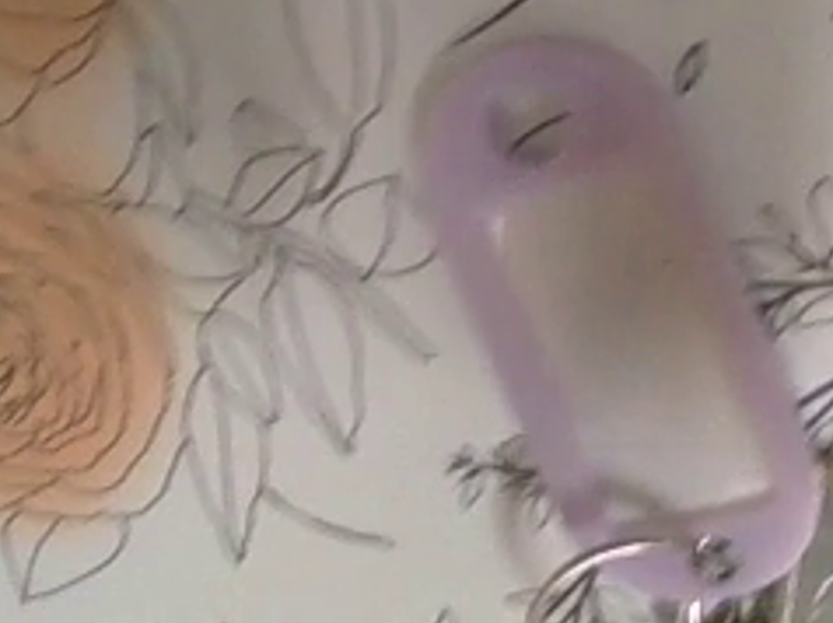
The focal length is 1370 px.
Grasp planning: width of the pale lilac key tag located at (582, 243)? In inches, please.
Around 0.9 inches
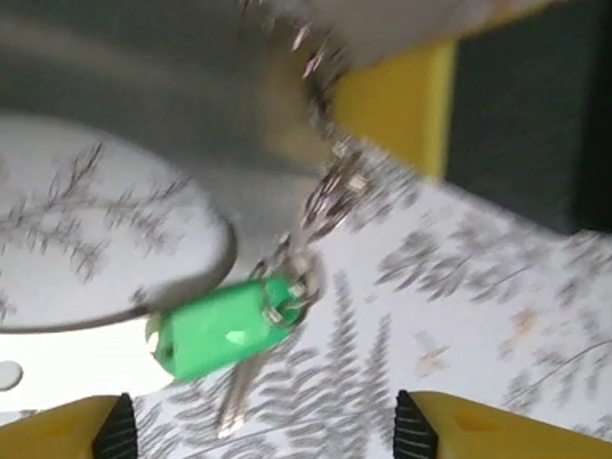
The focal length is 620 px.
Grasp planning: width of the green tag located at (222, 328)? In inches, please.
Around 0.8 inches
